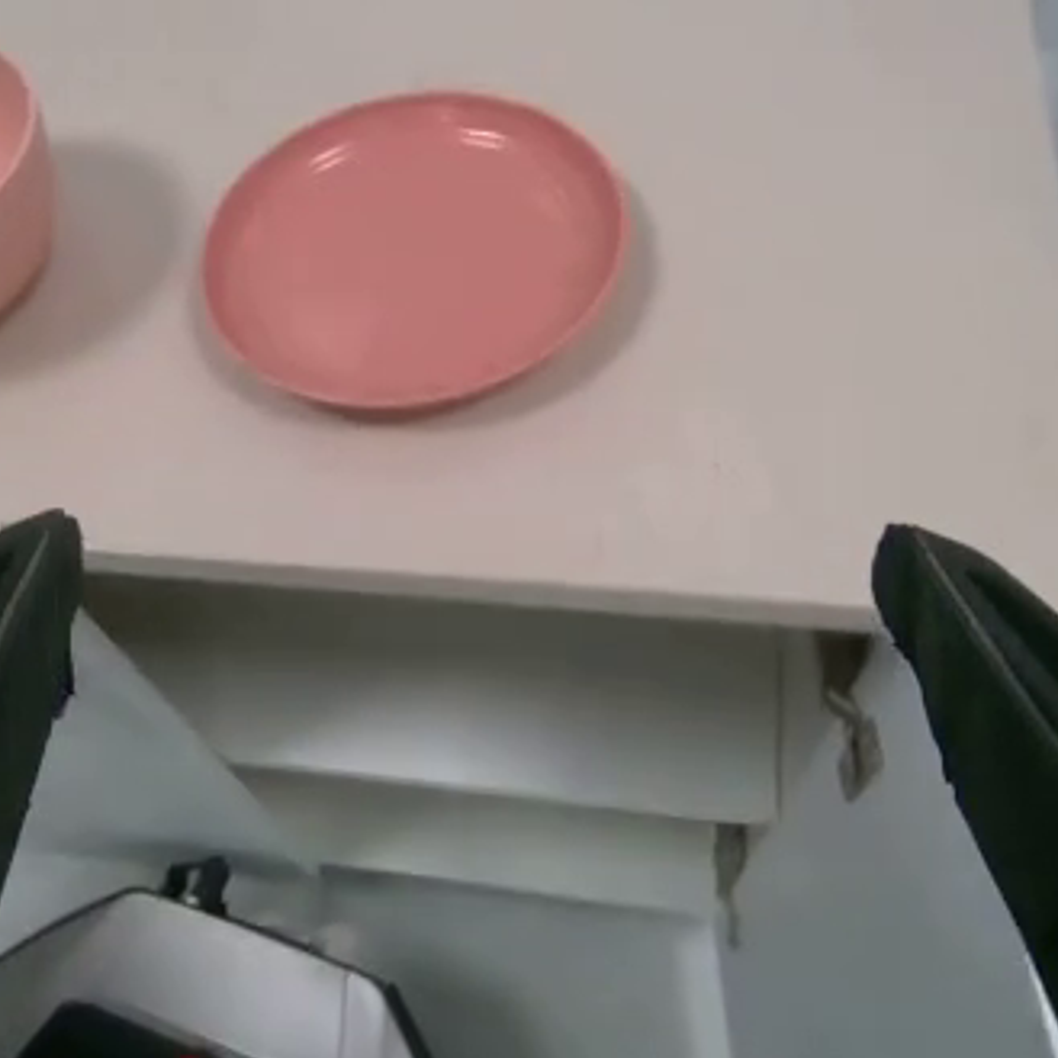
Q1. Camera-to-pink plate seen at column 413, row 249 range?
A1. About 0.434 m from the camera.

Q2. Test: the pink plate seen at column 413, row 249 width greater than 0.38 m? Return a boolean.
A2. false

